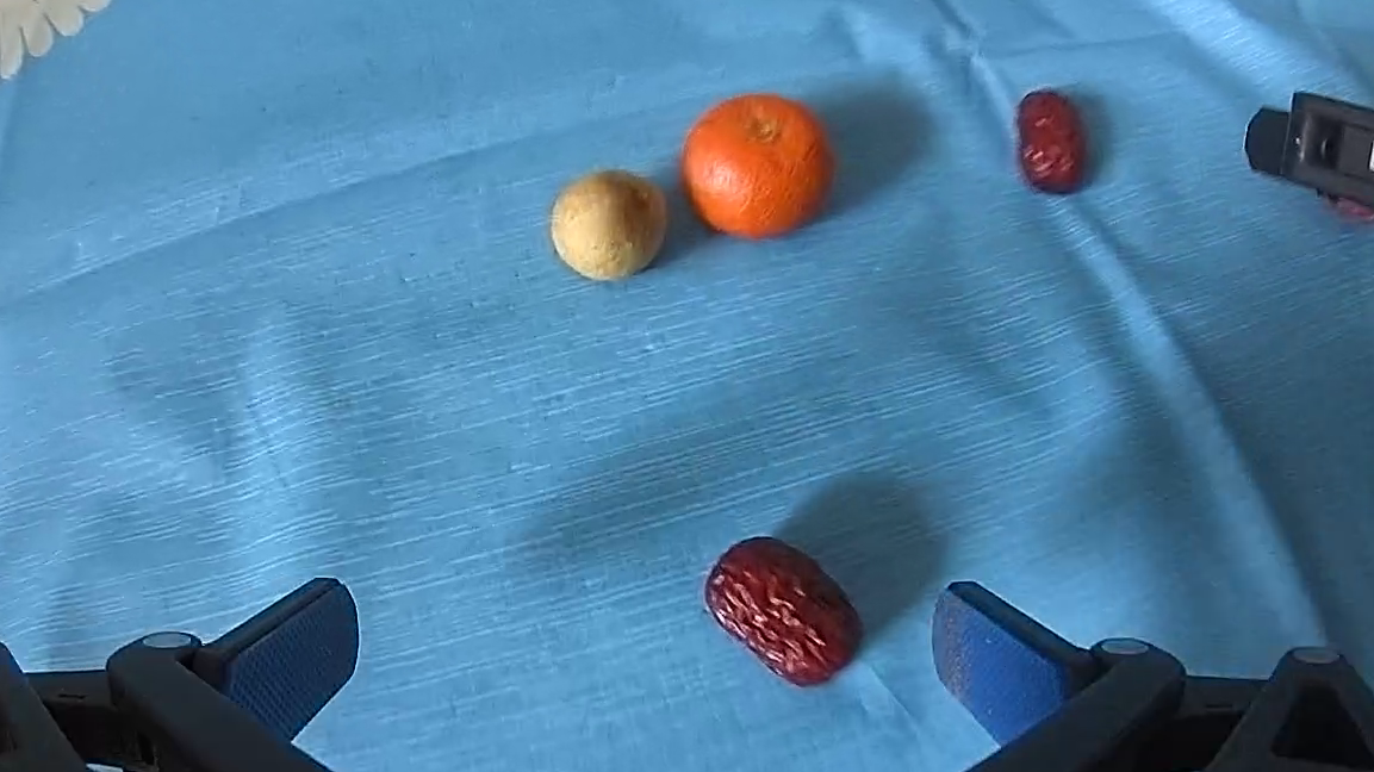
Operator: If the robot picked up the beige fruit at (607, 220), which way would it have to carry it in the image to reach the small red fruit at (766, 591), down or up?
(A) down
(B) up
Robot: A
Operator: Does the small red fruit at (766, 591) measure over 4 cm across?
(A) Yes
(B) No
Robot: B
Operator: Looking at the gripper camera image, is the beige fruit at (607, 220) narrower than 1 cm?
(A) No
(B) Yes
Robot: A
